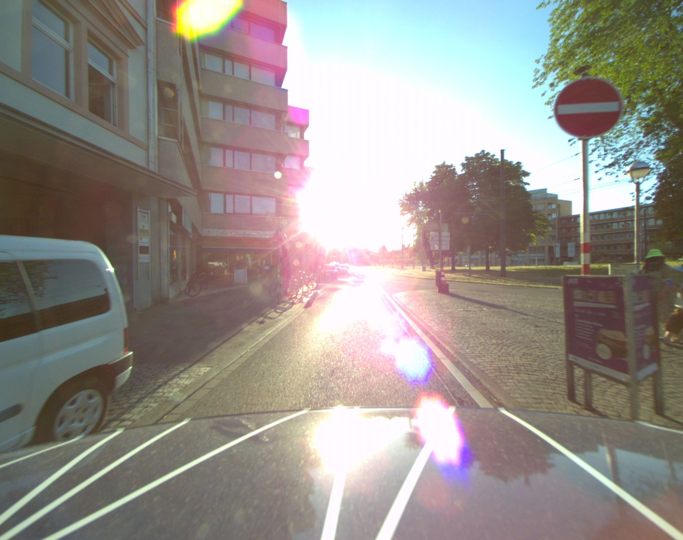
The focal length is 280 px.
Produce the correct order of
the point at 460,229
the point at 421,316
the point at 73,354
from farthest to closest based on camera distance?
the point at 460,229, the point at 421,316, the point at 73,354

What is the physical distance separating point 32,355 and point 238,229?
23.5 m

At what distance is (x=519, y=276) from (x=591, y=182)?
2536 cm

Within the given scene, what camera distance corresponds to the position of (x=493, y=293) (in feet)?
41.9

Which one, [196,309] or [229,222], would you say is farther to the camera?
[229,222]

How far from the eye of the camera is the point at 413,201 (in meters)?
45.8

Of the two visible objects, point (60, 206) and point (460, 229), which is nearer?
point (60, 206)

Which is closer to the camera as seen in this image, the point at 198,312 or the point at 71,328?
the point at 71,328

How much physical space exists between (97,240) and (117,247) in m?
0.93

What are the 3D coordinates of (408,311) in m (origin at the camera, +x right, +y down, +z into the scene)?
(2.25, 1.36, 9.18)

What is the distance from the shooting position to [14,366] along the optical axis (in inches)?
81.9

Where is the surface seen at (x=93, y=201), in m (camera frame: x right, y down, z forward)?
(-7.39, -2.05, 8.92)

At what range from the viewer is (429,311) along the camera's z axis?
29.4 ft

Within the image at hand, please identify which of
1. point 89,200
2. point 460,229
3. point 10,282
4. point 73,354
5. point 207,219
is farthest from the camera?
point 460,229

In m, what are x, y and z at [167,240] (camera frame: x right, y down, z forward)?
(-5.91, -1.02, 10.07)

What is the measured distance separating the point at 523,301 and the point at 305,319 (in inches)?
320

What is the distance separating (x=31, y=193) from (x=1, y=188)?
0.55m

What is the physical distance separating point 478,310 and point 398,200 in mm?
44264

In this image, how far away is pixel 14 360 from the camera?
2.14m

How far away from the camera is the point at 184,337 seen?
6.63 m

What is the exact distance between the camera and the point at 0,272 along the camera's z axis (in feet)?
7.02

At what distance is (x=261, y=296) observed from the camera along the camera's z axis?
551 inches

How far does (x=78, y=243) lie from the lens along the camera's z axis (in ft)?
29.6
